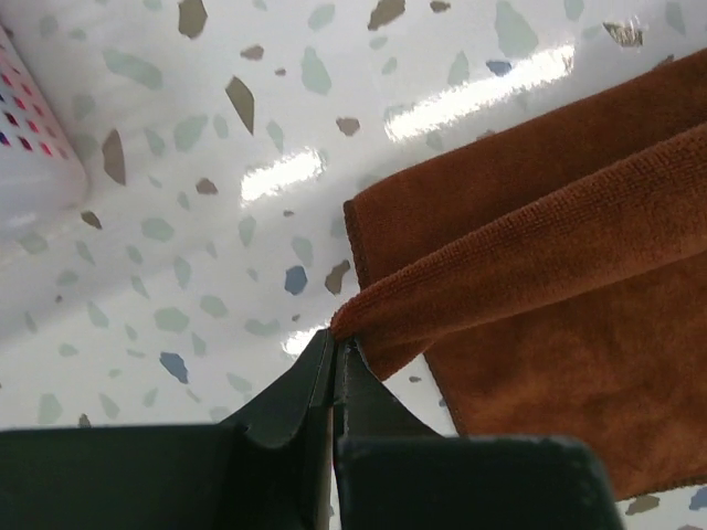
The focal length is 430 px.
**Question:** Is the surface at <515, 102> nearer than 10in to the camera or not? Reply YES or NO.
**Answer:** YES

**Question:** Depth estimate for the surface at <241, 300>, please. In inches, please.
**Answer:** 9.1in

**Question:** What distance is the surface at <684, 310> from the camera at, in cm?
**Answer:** 20.8cm

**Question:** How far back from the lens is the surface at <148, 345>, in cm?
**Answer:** 24.2cm

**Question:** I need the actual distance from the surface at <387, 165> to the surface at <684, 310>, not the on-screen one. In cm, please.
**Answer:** 16.2cm

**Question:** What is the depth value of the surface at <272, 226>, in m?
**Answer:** 0.220m

